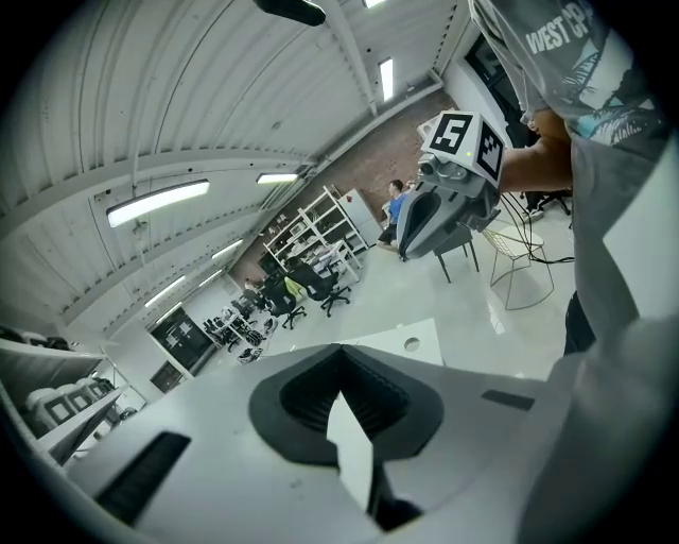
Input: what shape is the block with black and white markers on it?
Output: roughly a cube
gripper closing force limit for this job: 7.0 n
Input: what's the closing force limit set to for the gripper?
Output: the closing force limit is set to 7.0 n.
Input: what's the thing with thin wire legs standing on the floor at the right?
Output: a wire-frame chair
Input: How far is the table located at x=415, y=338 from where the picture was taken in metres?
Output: Around 0.52 m.
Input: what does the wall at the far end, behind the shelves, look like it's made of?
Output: it looks like it's made of reddish-brown brick.
